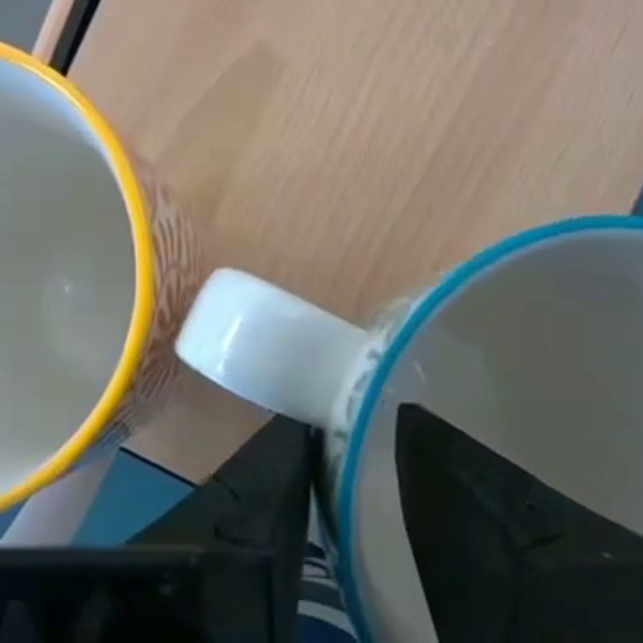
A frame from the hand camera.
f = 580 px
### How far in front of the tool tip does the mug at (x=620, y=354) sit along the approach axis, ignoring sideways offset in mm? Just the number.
7

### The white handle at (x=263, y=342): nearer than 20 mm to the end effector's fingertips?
No

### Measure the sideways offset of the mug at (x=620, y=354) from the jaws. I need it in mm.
right: 52

